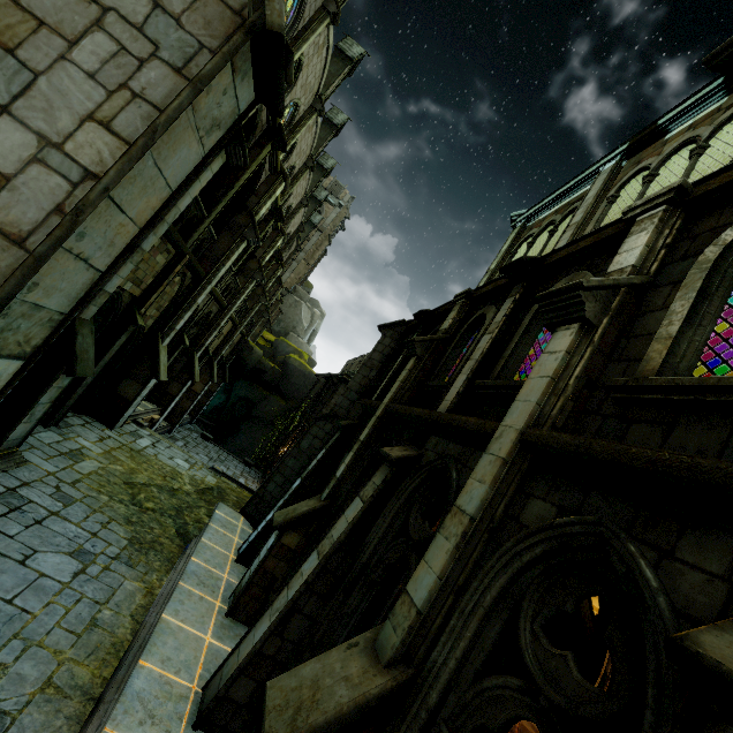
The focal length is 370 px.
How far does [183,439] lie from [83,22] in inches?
1027

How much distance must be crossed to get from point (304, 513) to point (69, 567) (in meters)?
4.26

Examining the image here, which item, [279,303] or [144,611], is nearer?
[144,611]

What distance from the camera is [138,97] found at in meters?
3.39

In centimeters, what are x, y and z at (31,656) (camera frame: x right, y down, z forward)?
(-449, 389, 494)

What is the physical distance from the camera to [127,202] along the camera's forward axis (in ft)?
11.7

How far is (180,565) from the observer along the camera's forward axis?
8.61 metres

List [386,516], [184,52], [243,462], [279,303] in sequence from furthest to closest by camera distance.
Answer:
1. [279,303]
2. [243,462]
3. [386,516]
4. [184,52]

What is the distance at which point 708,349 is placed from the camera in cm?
336

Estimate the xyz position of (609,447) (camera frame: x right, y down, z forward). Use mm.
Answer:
(1868, 629, 2839)

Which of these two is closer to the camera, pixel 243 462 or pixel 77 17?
pixel 77 17

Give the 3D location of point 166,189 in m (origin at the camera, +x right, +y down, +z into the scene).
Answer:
(-2.15, -1.90, 3.97)

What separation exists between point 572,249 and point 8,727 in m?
9.66

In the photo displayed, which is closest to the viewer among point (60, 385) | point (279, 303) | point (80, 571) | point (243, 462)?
point (80, 571)

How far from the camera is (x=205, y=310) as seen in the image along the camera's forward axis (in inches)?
722

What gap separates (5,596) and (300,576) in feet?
14.2

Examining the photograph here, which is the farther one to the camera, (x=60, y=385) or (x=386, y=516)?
(x=60, y=385)

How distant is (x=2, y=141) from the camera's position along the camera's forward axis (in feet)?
10.2

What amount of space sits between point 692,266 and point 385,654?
196 inches

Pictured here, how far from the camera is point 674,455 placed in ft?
7.81

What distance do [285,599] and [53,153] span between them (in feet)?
20.1

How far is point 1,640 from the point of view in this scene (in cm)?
489

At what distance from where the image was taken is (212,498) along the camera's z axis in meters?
13.3
